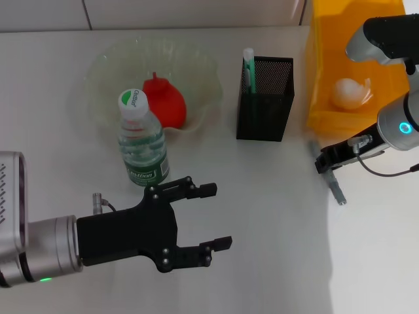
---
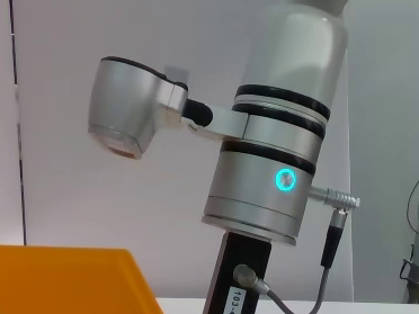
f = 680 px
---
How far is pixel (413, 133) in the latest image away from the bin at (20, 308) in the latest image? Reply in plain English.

Roughly 2.17 m in a straight line.

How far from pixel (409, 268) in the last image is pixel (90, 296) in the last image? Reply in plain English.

It comes to 1.54 m.

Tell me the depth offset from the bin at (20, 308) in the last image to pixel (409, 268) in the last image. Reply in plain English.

1.35 m more distance.

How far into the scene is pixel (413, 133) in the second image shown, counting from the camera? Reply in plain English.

Roughly 2.50 m from the viewpoint.

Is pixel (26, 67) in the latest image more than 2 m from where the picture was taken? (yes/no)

No

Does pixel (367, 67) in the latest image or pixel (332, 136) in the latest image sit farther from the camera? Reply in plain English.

I think pixel (367, 67) in the latest image.

